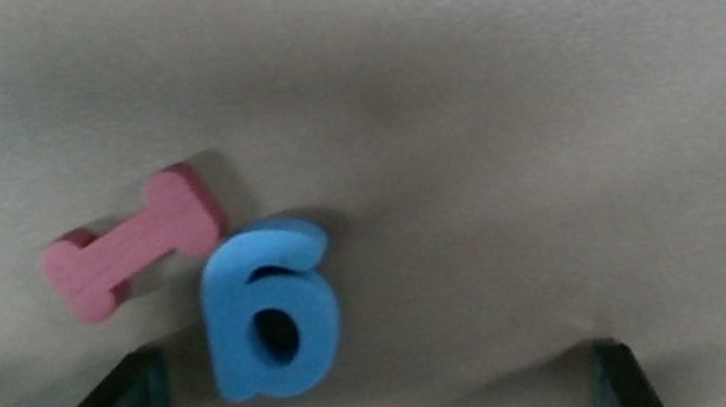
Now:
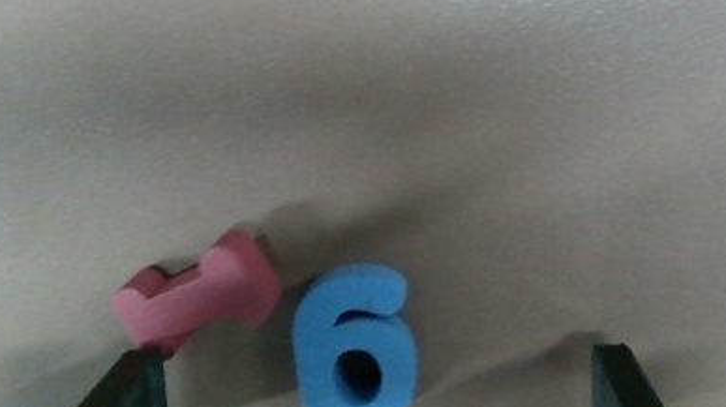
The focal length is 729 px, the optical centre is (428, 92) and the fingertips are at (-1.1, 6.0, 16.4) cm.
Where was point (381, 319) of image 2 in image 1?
[299, 276]
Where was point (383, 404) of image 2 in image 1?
[302, 366]
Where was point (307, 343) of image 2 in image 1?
[218, 302]
